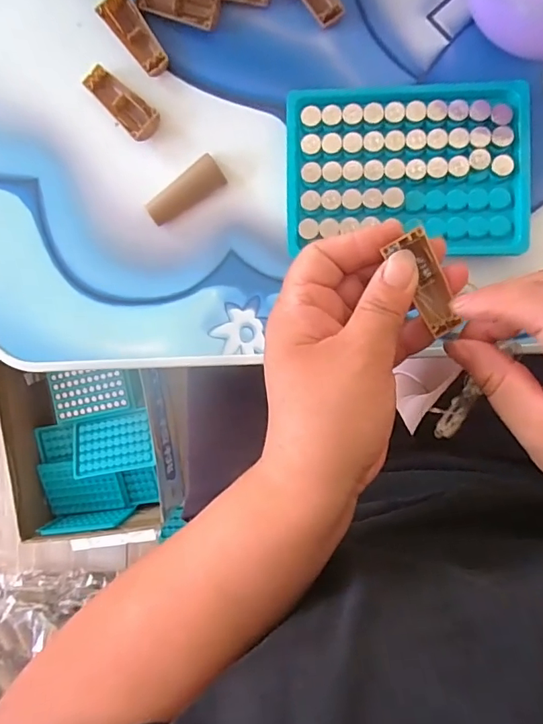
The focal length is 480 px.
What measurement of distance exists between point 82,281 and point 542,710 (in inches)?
11.56

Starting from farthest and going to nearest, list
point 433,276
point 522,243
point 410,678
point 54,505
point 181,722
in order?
point 54,505
point 522,243
point 433,276
point 181,722
point 410,678

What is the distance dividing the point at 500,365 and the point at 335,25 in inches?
8.61

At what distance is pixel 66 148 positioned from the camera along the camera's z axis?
11.54 inches

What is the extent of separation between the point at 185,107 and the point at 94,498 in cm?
65.6

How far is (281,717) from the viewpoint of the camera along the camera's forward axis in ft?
0.533

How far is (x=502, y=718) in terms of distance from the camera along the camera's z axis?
14.9 centimetres

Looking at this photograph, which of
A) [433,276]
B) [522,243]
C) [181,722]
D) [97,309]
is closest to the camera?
[181,722]

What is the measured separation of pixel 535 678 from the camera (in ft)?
0.525

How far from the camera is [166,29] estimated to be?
0.936ft

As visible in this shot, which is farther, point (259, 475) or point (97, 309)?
point (97, 309)

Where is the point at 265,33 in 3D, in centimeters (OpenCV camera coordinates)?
(-0.3, -19.6, 28.5)

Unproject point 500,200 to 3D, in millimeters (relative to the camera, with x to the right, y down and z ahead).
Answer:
(128, -90, 267)

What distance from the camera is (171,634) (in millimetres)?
210

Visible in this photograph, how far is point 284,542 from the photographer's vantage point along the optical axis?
20.2cm

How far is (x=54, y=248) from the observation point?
0.969ft

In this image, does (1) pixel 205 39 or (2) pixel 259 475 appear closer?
(2) pixel 259 475

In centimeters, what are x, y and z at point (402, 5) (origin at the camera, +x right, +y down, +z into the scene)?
(7.7, -20.9, 28.0)

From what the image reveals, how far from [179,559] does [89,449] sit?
0.589m

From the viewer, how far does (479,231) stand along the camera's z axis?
0.874 ft

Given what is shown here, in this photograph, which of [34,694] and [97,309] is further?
[97,309]

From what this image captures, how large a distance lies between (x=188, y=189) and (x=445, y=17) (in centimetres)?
17.9

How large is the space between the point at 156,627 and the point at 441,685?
0.399 ft
